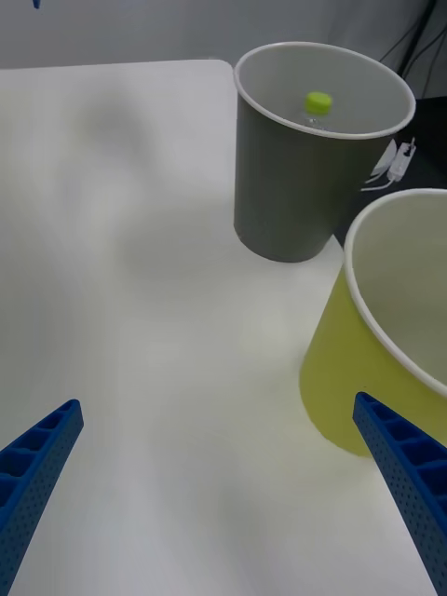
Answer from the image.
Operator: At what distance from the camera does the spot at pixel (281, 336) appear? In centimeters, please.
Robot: ~49.3 centimeters
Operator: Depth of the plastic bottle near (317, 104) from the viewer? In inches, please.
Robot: ~16.8 inches
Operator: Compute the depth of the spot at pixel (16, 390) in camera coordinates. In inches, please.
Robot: ~16.5 inches
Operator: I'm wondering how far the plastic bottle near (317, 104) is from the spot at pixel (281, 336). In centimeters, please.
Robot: ~28.8 centimeters
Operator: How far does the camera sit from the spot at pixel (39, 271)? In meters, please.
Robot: ~0.516 meters
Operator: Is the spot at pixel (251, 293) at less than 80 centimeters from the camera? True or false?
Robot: true
